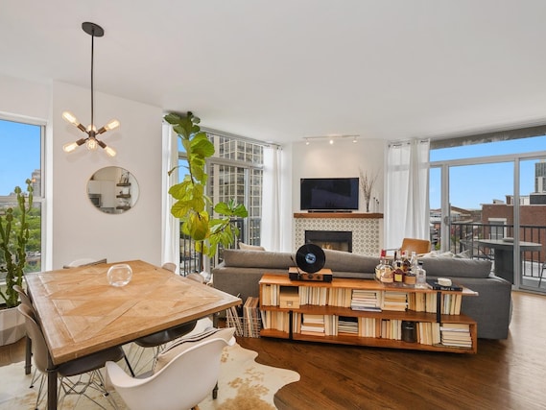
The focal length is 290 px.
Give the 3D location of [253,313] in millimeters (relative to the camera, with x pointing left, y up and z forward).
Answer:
(190, -1045, 2760)

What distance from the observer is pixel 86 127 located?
3.13 meters

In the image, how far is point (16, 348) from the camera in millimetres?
2469

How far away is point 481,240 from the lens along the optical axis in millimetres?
5111

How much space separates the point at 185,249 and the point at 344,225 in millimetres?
3096

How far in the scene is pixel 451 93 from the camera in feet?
11.2

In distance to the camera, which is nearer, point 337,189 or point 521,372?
point 521,372

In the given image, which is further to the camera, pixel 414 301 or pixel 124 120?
pixel 124 120

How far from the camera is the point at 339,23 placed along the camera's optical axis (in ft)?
6.77

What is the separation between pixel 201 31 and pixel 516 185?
5218 mm

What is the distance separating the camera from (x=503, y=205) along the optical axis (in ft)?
16.1

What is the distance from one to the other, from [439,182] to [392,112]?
2.16 metres

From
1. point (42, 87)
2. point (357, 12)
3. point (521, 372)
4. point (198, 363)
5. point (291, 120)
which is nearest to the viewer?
point (198, 363)

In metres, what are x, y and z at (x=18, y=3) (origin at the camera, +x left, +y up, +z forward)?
(1.64, 1.30, 1.77)

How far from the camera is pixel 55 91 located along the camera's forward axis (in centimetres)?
288

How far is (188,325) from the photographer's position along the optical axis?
203 cm

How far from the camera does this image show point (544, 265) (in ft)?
15.1

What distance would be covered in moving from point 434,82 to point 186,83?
260cm

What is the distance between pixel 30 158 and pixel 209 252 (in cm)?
244

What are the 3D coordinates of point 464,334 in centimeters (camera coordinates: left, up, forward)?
(-161, -109, 250)

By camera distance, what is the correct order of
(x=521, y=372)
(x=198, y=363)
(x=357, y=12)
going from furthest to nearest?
(x=521, y=372)
(x=357, y=12)
(x=198, y=363)

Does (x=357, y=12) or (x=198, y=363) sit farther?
(x=357, y=12)

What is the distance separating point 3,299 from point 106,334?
2489mm
